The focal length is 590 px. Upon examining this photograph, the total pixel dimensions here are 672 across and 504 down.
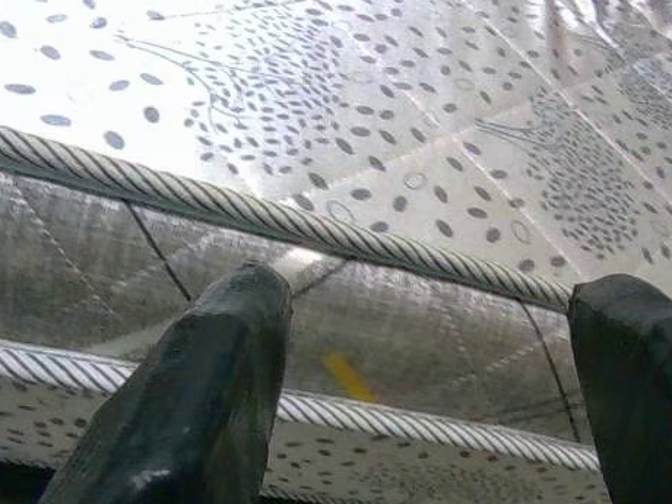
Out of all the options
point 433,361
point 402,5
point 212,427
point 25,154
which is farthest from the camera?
point 402,5

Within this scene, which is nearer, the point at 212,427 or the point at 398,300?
the point at 212,427

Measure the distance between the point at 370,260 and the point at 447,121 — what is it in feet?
0.290

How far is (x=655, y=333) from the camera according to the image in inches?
2.76

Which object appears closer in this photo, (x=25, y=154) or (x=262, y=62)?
(x=25, y=154)

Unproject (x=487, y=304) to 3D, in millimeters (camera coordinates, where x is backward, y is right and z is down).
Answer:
(-208, 54, 19)

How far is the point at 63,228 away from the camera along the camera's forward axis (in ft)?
0.572

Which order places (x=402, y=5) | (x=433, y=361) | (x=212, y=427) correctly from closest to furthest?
(x=212, y=427), (x=433, y=361), (x=402, y=5)

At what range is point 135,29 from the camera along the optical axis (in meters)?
0.218

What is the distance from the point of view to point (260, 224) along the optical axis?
18.7 cm

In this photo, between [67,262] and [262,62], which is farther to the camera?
[262,62]

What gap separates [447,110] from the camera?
25.6 cm

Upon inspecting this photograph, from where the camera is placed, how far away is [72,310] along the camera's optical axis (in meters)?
0.185

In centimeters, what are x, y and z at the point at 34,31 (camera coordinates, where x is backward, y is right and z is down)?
(-20.2, -9.7, -7.1)

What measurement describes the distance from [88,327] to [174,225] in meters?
0.043

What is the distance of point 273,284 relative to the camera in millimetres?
98

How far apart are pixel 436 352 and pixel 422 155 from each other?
7.8cm

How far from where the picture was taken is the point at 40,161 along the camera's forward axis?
0.567ft

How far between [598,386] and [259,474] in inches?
2.04

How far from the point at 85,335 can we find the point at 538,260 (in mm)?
160

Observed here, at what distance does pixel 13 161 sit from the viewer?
0.171m

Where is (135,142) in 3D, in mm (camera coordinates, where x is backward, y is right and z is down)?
(-188, -61, -34)

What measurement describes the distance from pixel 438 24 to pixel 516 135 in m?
0.076
